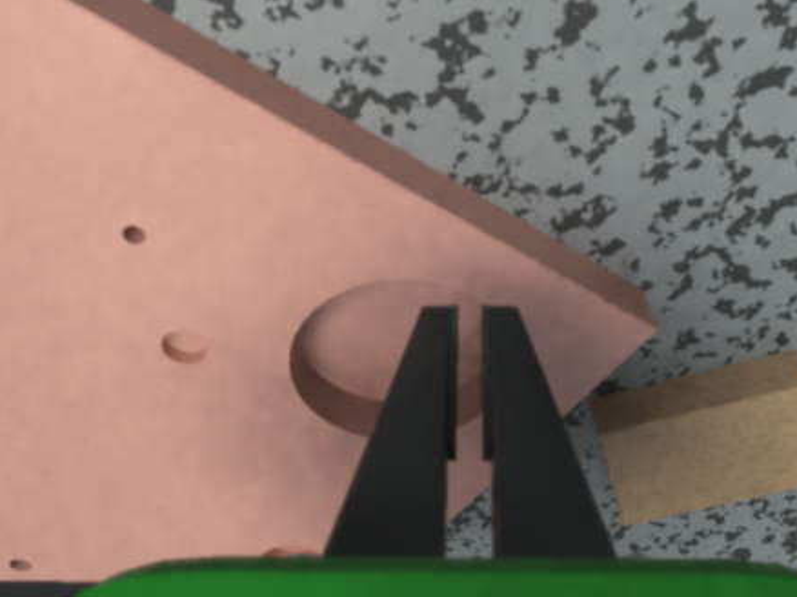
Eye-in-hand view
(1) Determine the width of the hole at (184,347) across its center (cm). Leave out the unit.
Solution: 1.0
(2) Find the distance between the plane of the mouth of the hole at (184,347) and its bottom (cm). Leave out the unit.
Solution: 0.4
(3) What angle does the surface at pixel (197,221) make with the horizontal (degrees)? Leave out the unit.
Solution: 0
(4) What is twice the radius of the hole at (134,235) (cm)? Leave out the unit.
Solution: 0.5
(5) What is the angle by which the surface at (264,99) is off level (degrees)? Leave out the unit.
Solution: 89
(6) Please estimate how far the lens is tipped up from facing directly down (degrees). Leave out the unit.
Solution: 39
